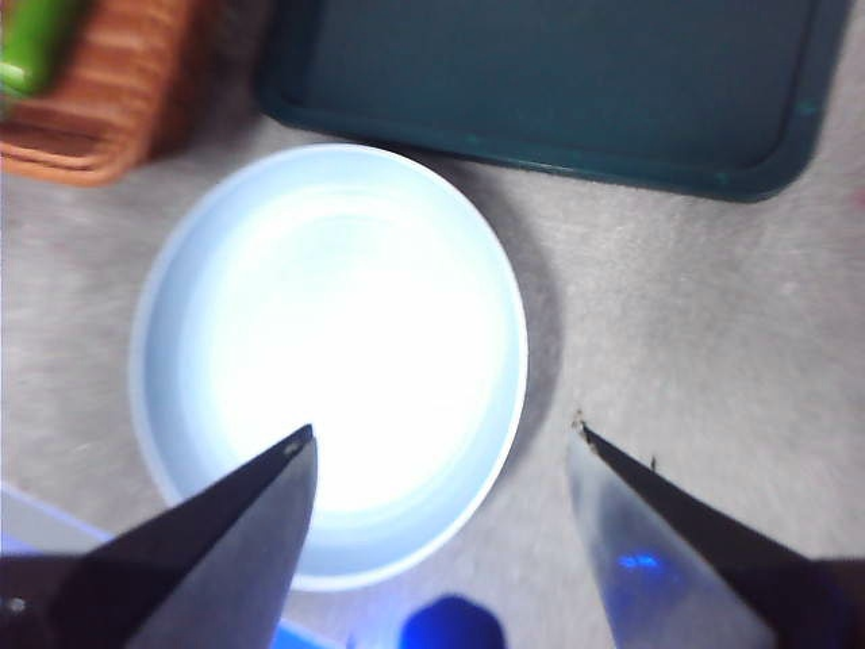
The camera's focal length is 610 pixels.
Which way should the wrist camera pan, left or right, to push the wicker basket near <125, 50> out of the image soonest?
Right
If x were measured leftward from the right edge, which of the wicker basket near <125, 50> and the image centre would have the higher x, the object or the centre?
The object
If I poke the dark tray near <695, 98> on its right side, will it slide toward the centre of the photo?
Yes
